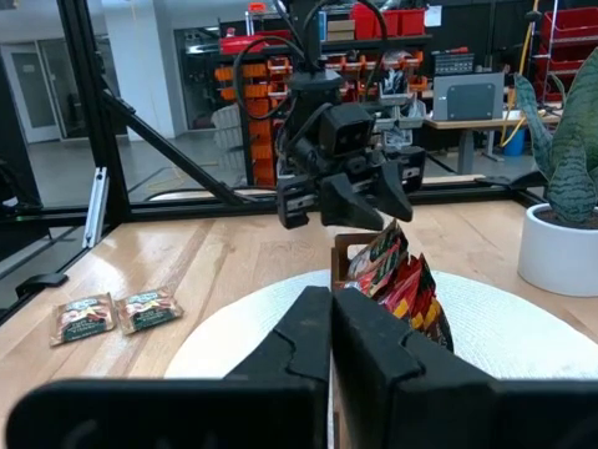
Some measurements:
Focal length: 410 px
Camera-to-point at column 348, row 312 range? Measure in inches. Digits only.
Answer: 3
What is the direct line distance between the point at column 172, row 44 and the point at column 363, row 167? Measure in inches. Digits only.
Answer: 185
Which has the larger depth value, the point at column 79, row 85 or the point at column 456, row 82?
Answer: point at column 456, row 82
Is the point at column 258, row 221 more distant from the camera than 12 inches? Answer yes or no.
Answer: Yes
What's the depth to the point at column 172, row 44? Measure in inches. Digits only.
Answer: 176
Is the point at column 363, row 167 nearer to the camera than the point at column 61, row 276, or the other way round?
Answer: point at column 363, row 167
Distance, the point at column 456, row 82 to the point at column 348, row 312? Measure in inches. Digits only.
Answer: 96
